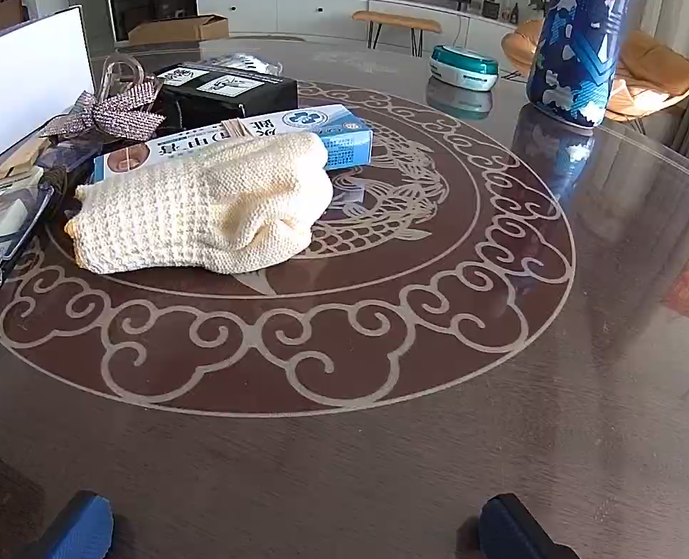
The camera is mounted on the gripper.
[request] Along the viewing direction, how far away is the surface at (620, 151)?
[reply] Somewhere near 0.367 m.
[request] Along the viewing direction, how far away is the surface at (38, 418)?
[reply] Somewhere near 0.114 m.
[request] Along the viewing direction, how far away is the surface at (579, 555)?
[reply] Somewhere near 0.098 m.
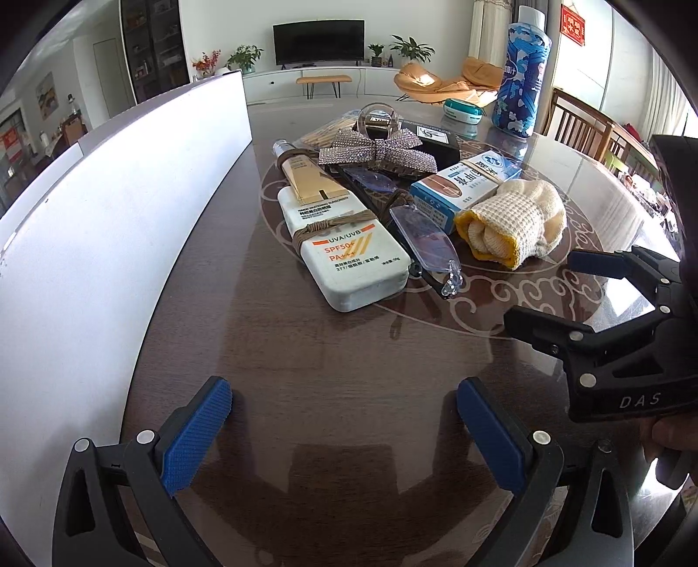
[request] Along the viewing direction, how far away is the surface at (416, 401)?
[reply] Somewhere near 0.111 m.
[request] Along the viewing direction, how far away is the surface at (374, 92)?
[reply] Somewhere near 2.031 m.
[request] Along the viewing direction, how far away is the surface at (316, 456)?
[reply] Somewhere near 0.098 m.
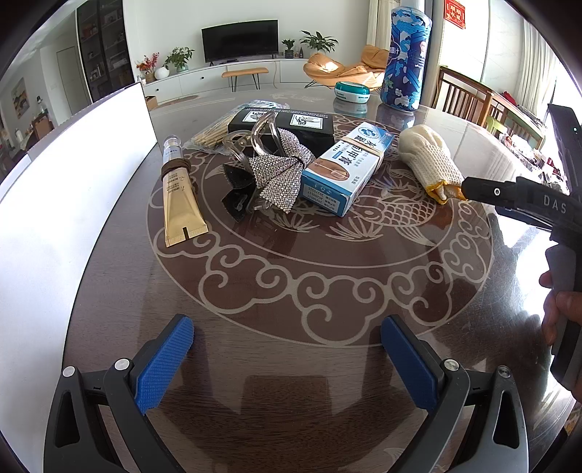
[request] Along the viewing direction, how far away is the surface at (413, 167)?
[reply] Somewhere near 0.192 m.
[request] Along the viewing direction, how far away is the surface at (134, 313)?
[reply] Somewhere near 0.116 m.
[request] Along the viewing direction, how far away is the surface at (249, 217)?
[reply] Somewhere near 0.162 m.
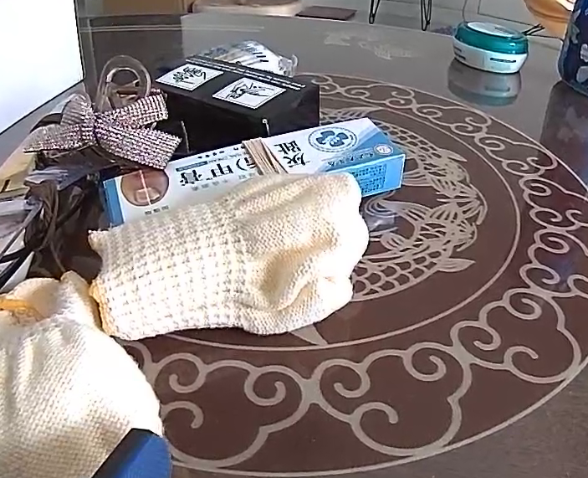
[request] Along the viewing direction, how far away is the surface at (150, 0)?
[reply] Somewhere near 2.691 m.
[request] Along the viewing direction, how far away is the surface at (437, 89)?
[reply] Somewhere near 0.390 m.
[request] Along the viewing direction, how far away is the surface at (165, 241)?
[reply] Somewhere near 0.178 m.
